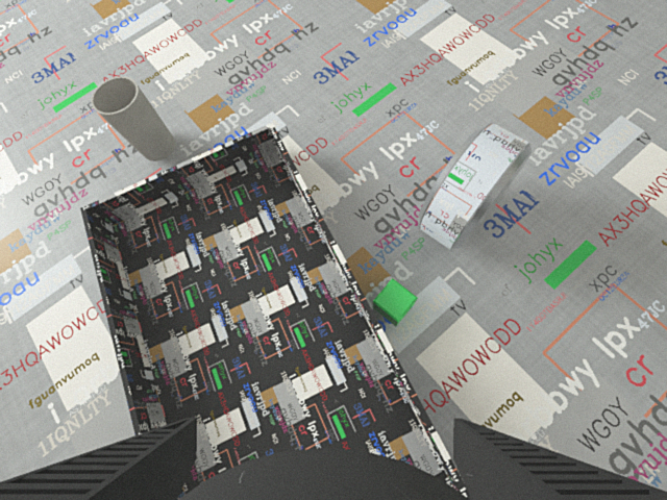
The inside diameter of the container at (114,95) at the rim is 3.5 cm.
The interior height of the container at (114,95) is 5.7 cm.
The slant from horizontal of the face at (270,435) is 0°.
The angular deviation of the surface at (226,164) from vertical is 0°.
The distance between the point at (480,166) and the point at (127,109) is 26.0 cm.
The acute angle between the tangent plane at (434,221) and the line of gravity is 13°.
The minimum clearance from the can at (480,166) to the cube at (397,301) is 4.0 cm.
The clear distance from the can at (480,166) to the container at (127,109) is 23.2 cm.
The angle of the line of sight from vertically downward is 21°.
